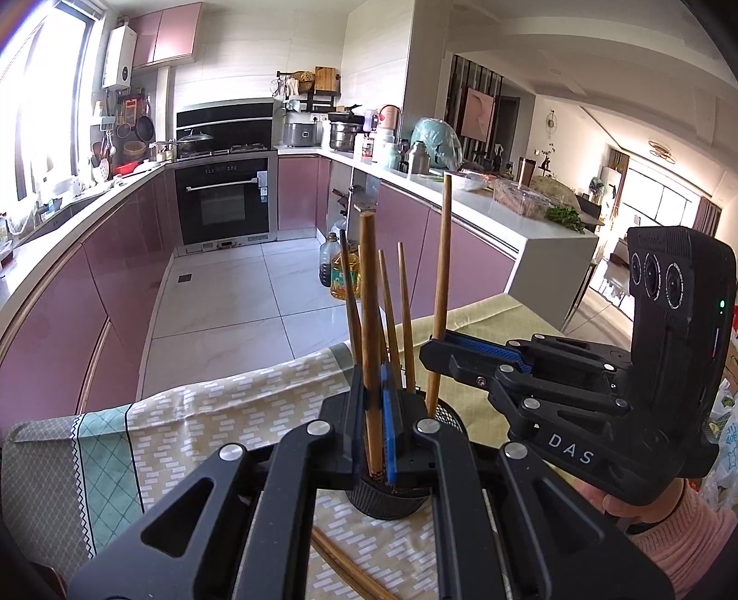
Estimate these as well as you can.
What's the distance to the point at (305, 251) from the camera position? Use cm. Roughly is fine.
220 centimetres
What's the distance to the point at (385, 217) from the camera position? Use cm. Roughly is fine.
129 centimetres
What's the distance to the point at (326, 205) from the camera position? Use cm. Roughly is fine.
211 centimetres
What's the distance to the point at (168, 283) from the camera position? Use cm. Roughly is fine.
163 centimetres
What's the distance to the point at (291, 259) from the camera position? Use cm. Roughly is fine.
208 centimetres
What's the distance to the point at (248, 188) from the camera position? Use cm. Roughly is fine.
193 centimetres
